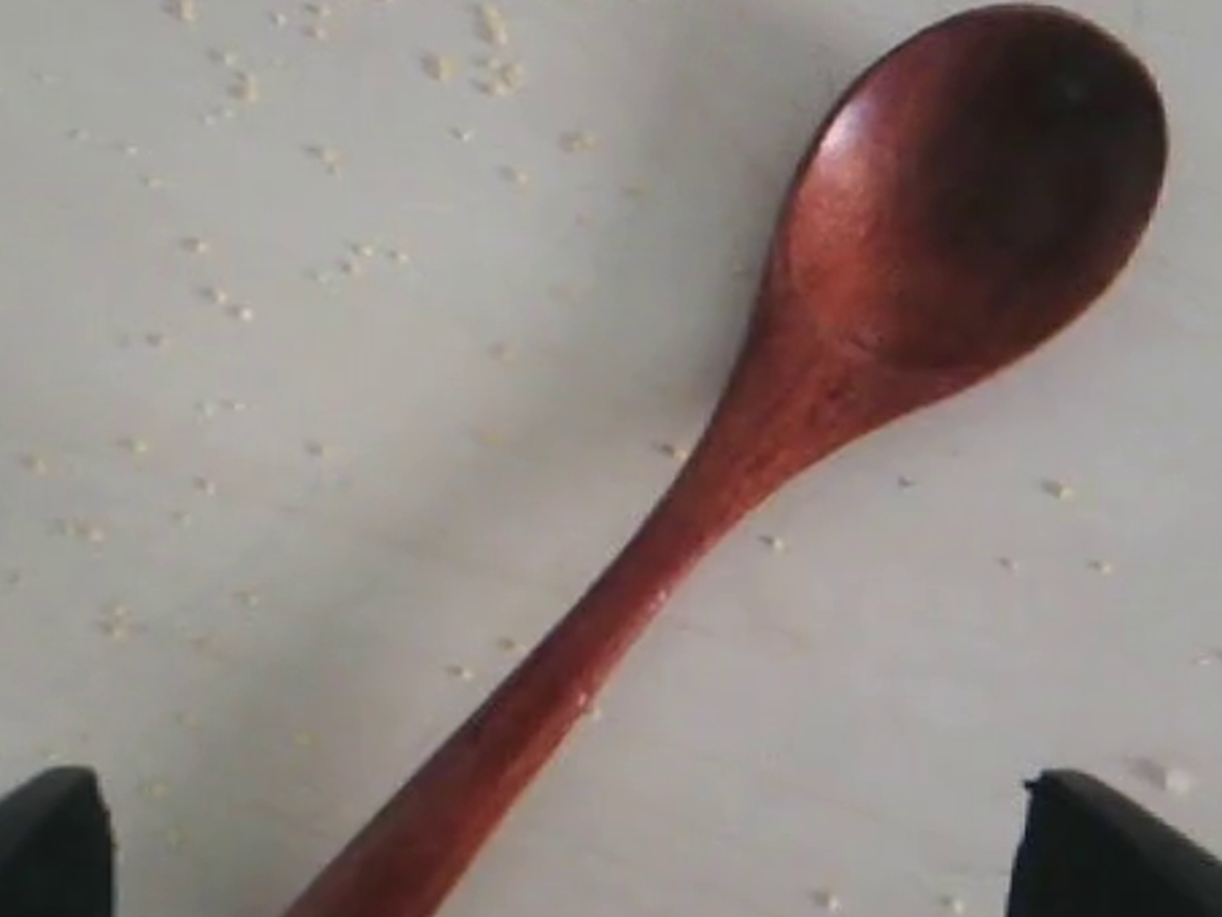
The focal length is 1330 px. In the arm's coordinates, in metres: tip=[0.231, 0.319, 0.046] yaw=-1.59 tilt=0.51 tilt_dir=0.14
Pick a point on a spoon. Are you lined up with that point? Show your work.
Spoon: pixel (977, 182)
Spot straight below the gripper: (595, 815)
Error right in the picture ≈ 0.048 m
Error up in the picture ≈ 0.082 m
Picture right, in the arm's axes = (cos(yaw), sin(yaw)) = (cos(-1.59), sin(-1.59)) = (-0.019, -1.000)
Picture up, in the arm's axes = (-sin(yaw), cos(yaw)) = (1.000, -0.019)
Move = error right · picture right + error up · picture up = 0.048 · (-0.019, -1.000) + 0.082 · (1.000, -0.019) = (0.081, -0.050) m
Goal = tip + move = (0.231, 0.319) + (0.081, -0.050) = (0.312, 0.269) m
Length of the move = √(0.081² + (-0.050)²) = 0.095 m
Lined up (within 0.02 m)? 0.095 ≥ 0.02, so no
